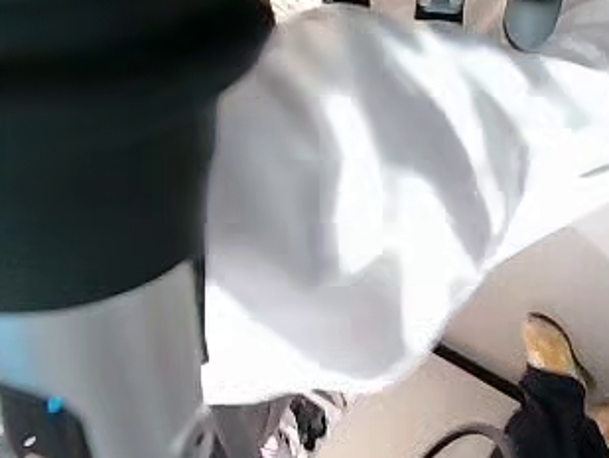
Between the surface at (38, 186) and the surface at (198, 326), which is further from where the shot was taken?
the surface at (198, 326)
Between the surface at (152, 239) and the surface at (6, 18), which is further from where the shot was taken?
the surface at (152, 239)
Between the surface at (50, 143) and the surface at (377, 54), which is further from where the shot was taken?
the surface at (377, 54)
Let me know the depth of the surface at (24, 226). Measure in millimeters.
around 69 mm
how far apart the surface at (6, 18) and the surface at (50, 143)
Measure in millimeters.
around 12 mm
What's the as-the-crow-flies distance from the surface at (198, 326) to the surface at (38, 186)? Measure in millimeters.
around 40 mm
